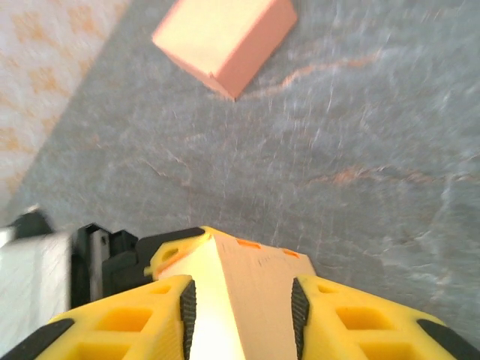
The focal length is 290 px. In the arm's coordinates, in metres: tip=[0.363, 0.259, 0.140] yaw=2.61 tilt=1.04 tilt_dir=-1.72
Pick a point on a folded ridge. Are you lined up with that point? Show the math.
Folded ridge: at (226, 289)
Going straight down, the gripper lands at: (345, 306)
Gap right in the image ~ -0.018 m
Gap up in the image ~ 0.002 m
Image right, in the arm's axes = (cos(yaw), sin(yaw)) = (cos(2.61), sin(2.61)) = (-0.862, 0.507)
Image up, in the arm's axes = (-sin(yaw), cos(yaw)) = (-0.507, -0.862)
Move = gap right * image right + gap up * image up = -0.018 * (-0.862, 0.507) + 0.002 * (-0.507, -0.862) = (0.015, -0.011) m
Goal = tip + move = (0.363, 0.259) + (0.015, -0.011) = (0.378, 0.248) m
Length of the move = sqrt(0.015**2 + (-0.011)**2) = 0.019 m
Lined up (within 0.02 m)? 0.019 < 0.02, so yes
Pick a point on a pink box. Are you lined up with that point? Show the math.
Pink box: at (225, 34)
Going straight down, the gripper lands at: (345, 306)
Gap right in the image ~ -0.061 m
Gap up in the image ~ 0.240 m
Image right, in the arm's axes = (cos(yaw), sin(yaw)) = (cos(2.61), sin(2.61)) = (-0.862, 0.507)
Image up, in the arm's axes = (-sin(yaw), cos(yaw)) = (-0.507, -0.862)
Move = gap right * image right + gap up * image up = -0.061 * (-0.862, 0.507) + 0.240 * (-0.507, -0.862) = (-0.069, -0.238) m
Goal = tip + move = (0.363, 0.259) + (-0.069, -0.238) = (0.294, 0.021) m
Length of the move = sqrt((-0.069)**2 + (-0.238)**2) = 0.248 m
Lined up (within 0.02 m)? 0.248 >= 0.02, so no
